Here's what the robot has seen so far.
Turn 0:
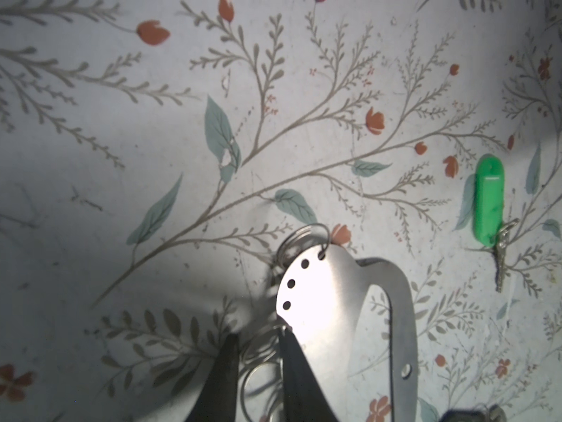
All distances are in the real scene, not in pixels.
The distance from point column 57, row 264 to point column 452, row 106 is 0.19 m.
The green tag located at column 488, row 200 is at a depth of 0.15 m.
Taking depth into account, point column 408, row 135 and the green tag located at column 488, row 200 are 0.07 m apart.
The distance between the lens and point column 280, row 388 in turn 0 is 0.11 m.
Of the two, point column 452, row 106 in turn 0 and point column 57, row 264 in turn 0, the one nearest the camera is point column 57, row 264 in turn 0.
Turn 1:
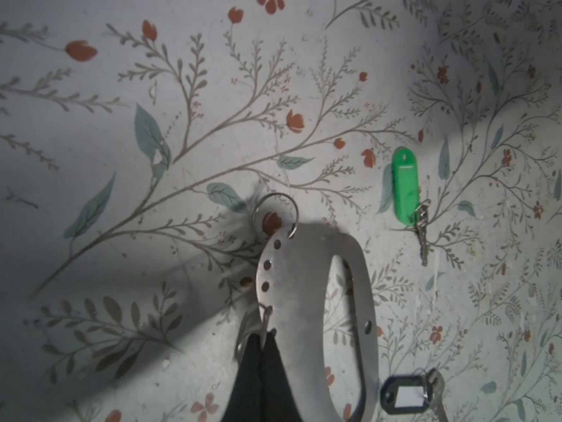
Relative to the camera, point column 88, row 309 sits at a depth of 0.09 m.
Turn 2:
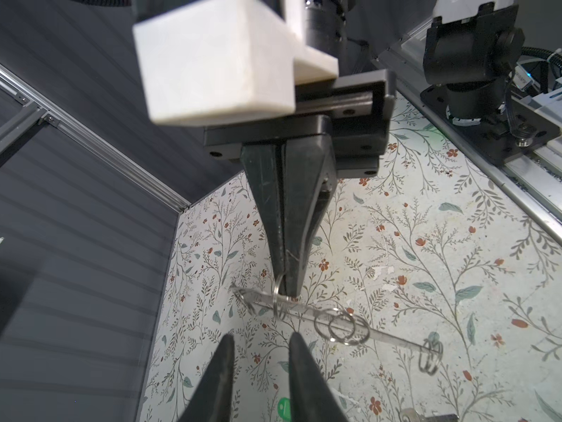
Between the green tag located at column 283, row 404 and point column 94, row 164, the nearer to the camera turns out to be the green tag located at column 283, row 404.
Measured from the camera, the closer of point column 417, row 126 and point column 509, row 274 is point column 509, row 274.
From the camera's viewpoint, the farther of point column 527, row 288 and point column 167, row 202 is point column 167, row 202.
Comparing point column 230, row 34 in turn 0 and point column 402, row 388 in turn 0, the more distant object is point column 402, row 388 in turn 0.
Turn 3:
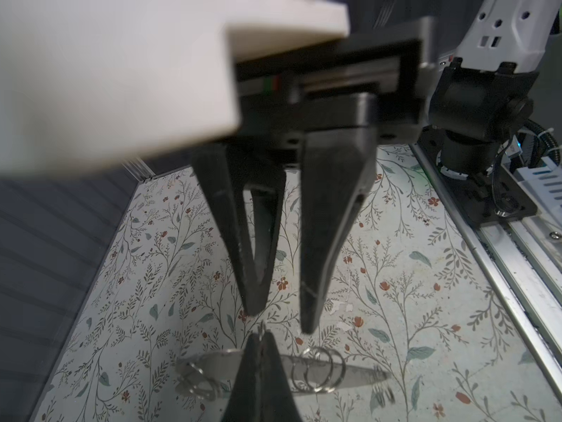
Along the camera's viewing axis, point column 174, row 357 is 0.36 m out.
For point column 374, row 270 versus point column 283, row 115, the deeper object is point column 374, row 270.
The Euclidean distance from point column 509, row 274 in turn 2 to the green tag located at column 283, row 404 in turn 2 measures 0.32 m.
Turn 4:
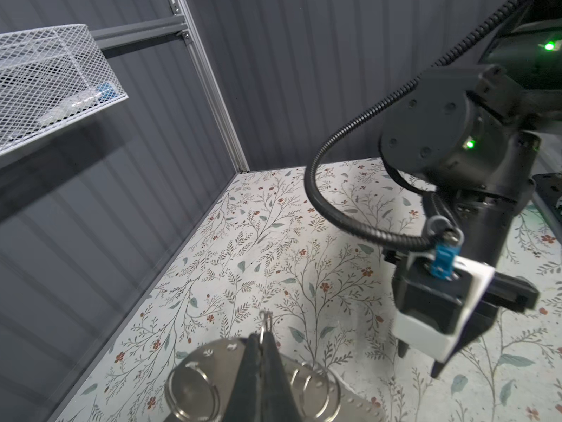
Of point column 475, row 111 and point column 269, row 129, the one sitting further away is point column 269, row 129.
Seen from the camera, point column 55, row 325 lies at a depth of 0.39 m.
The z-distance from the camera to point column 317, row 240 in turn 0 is 0.11 m.
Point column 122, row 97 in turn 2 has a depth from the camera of 0.58 m.
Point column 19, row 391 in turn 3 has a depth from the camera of 0.38 m.
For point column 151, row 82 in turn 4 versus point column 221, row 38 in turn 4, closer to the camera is point column 151, row 82 in turn 4.
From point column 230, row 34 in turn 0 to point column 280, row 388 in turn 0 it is 0.14 m.
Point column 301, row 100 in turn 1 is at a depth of 0.13 m.
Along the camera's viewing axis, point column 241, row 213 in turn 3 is 0.10 m out.
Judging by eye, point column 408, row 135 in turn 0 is 0.13 m from the camera.
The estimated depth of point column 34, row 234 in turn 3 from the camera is 0.45 m.
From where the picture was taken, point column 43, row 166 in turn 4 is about 0.38 m away.
